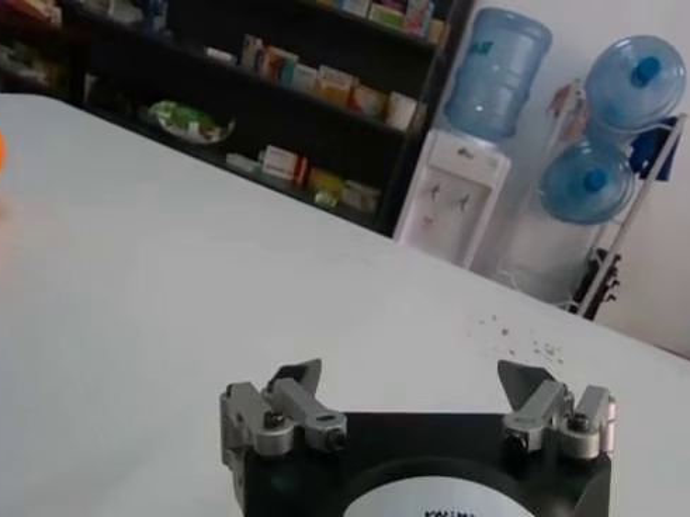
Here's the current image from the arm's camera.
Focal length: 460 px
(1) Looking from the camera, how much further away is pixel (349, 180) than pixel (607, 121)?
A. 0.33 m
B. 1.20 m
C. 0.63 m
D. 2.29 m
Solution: C
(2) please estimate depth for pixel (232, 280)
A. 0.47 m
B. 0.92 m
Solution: A
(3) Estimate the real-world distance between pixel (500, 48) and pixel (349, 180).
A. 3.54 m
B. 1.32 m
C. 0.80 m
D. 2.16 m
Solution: C
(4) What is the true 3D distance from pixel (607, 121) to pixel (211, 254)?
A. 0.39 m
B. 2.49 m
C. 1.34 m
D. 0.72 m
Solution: C
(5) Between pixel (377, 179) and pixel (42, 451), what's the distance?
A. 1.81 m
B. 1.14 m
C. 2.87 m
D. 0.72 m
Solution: A
